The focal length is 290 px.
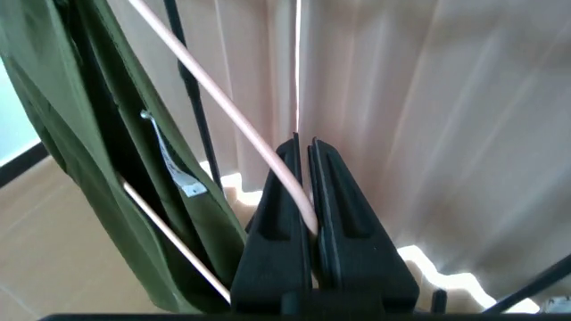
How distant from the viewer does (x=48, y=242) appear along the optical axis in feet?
3.885

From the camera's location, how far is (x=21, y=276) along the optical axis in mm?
1103

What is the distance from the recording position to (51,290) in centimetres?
106.8

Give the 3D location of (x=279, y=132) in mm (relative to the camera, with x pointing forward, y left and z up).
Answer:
(936, 9, 93)

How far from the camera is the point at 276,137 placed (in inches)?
38.15

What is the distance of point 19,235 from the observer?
1.208 m

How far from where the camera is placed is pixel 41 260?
114.0 centimetres

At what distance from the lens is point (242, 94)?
0.900m

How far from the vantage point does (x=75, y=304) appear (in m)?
1.033

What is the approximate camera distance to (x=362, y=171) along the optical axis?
34.13 inches
